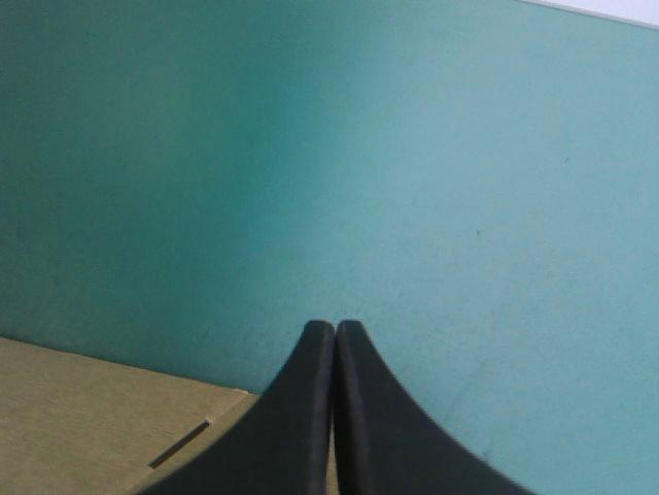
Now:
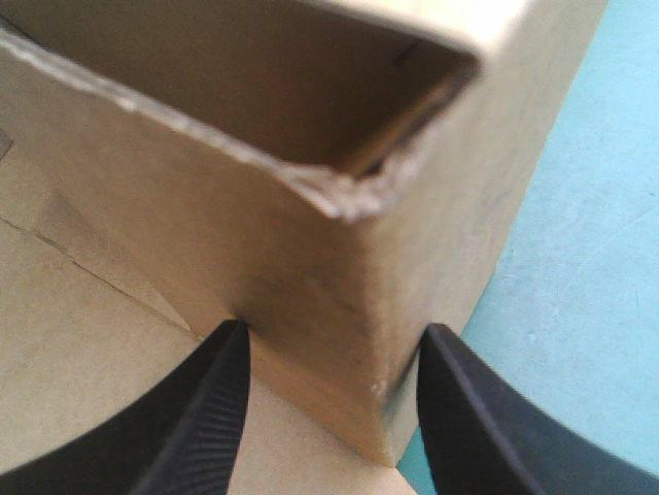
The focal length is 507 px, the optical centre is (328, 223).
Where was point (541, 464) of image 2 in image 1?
on the gripper
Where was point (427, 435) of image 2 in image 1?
on the gripper
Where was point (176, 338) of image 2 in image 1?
out of view
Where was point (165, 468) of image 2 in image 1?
on the gripper
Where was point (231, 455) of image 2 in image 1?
on the gripper
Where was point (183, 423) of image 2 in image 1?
on the gripper
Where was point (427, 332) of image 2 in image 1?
on the gripper
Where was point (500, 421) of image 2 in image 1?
on the gripper
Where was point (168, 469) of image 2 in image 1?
on the gripper
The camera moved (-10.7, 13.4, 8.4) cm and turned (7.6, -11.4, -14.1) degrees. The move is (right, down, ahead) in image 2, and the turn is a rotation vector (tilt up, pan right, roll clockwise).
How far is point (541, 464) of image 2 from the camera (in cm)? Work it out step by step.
In image 1: it moves with the camera, so can't triangulate
Depth by eye ≈ 6.7 cm
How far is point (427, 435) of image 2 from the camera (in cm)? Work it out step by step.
In image 1: it moves with the camera, so can't triangulate
Depth by eye ≈ 11.1 cm
